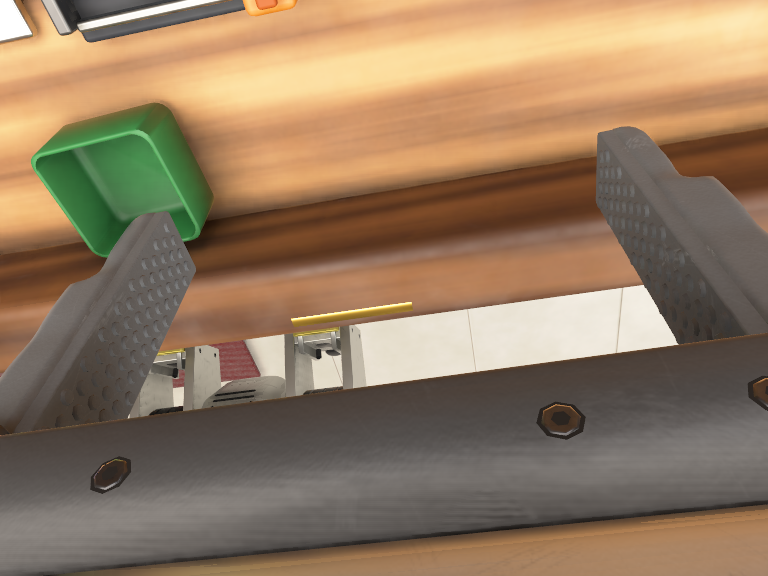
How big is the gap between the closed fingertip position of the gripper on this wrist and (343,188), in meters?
0.260

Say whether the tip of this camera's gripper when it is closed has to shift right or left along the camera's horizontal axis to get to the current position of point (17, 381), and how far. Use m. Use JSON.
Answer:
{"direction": "left", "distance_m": 0.065}

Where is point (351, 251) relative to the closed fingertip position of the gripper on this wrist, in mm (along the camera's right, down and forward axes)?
(-19, -1, 200)

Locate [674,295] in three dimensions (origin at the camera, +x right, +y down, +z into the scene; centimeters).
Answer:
(5.2, 0.1, 10.3)

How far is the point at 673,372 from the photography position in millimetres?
61

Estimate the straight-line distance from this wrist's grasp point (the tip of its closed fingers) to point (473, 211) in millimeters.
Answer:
215

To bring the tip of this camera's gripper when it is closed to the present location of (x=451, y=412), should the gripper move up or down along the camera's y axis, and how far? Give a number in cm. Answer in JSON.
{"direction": "down", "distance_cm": 3.5}

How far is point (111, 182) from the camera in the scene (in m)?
0.399

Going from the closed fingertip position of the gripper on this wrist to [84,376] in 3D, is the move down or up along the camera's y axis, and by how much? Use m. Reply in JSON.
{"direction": "down", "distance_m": 0.039}

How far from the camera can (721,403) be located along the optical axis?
5.7cm

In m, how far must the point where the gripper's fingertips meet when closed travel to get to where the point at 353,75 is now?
0.231

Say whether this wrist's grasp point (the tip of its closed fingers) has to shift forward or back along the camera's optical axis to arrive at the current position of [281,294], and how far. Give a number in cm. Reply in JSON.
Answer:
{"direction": "forward", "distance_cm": 21.2}

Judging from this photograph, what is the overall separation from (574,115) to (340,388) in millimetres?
556

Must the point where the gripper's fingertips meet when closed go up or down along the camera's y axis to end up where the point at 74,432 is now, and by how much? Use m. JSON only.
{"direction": "down", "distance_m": 0.040}

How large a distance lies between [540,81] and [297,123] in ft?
0.512

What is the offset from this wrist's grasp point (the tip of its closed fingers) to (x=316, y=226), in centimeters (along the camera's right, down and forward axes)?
(-4.4, -1.9, 22.8)

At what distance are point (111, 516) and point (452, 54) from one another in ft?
1.103

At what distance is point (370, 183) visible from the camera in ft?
1.319

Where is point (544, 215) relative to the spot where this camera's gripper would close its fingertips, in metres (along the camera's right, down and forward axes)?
(0.096, -0.021, 0.189)

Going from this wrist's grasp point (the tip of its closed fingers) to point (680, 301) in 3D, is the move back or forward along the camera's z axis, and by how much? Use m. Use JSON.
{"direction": "back", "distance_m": 0.051}
